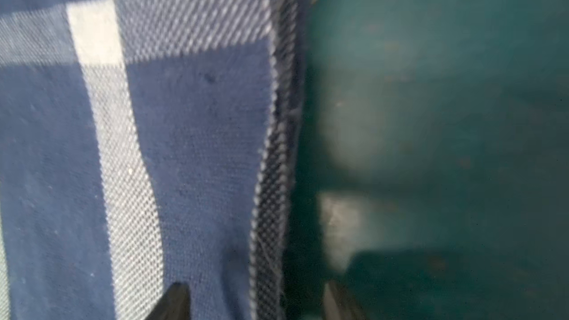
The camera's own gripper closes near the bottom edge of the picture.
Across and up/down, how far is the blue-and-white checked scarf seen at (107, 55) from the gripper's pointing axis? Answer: The alignment correction needed for the blue-and-white checked scarf seen at (107, 55) in the gripper's own frame is 5.7 cm left and 6.1 cm up.
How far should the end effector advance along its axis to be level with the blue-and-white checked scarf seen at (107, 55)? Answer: The blue-and-white checked scarf seen at (107, 55) is 5.4 cm ahead.
